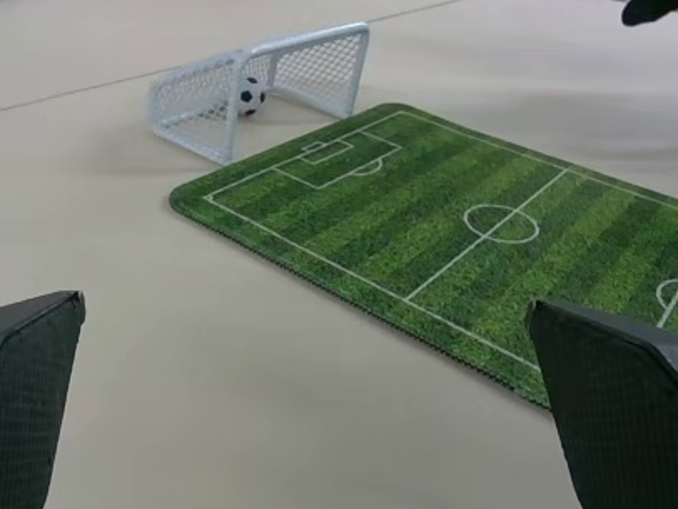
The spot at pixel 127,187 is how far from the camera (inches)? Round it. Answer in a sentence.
The camera sees the spot at pixel 127,187 at a depth of 12 in.
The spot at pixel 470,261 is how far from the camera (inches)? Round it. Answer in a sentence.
The camera sees the spot at pixel 470,261 at a depth of 11 in.
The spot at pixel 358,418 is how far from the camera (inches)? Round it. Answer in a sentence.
The camera sees the spot at pixel 358,418 at a depth of 8 in.
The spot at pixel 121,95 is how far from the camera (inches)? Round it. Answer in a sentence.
The camera sees the spot at pixel 121,95 at a depth of 15 in.
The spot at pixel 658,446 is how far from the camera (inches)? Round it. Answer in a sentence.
The camera sees the spot at pixel 658,446 at a depth of 3 in.
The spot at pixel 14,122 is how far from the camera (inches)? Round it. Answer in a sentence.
The camera sees the spot at pixel 14,122 at a depth of 13 in.
